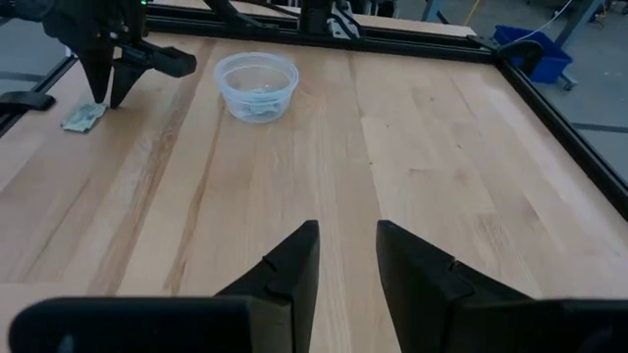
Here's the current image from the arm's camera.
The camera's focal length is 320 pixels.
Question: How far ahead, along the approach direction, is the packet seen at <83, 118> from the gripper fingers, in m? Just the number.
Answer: 0.29

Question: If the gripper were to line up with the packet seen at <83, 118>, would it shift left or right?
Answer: left

